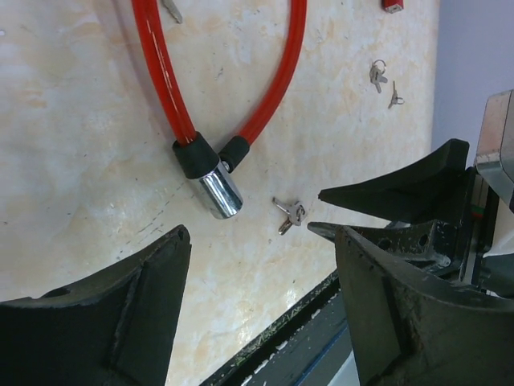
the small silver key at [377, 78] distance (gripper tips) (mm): 346
